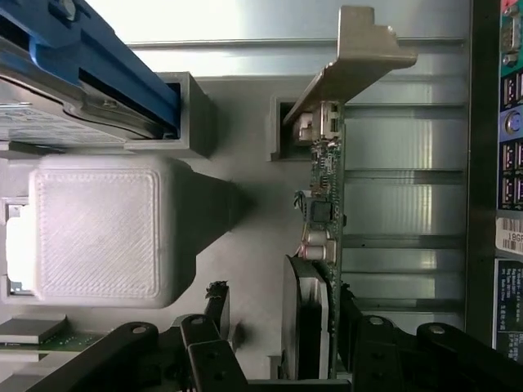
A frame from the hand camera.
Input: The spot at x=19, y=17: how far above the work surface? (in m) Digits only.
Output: 0.139
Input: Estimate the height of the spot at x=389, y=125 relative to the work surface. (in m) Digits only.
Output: 0.000
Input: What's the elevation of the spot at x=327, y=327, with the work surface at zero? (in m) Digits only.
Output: 0.078
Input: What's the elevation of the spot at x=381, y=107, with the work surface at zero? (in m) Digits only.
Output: 0.000
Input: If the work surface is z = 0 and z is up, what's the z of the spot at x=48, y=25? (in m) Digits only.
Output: 0.131
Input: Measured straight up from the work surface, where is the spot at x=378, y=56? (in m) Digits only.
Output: 0.123
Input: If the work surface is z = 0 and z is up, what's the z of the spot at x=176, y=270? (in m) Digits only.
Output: 0.139
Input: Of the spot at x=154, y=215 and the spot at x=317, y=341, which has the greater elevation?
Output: spot at x=154, y=215
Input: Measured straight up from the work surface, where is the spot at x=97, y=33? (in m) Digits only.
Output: 0.112
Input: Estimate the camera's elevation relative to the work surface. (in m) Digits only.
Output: 0.198
